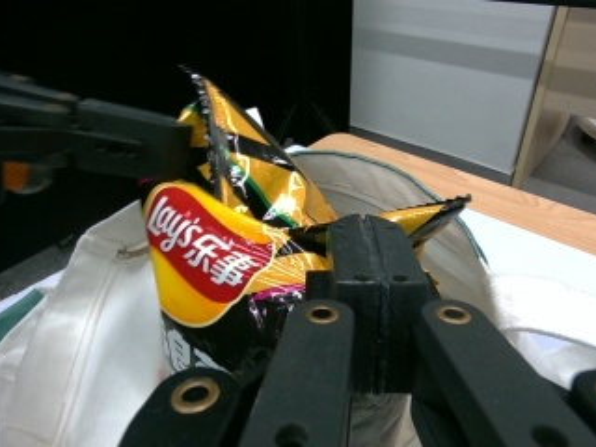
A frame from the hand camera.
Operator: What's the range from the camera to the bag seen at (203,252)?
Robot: ~13.4 cm
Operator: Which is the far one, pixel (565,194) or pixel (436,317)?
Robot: Pixel (565,194)
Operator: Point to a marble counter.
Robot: Not found
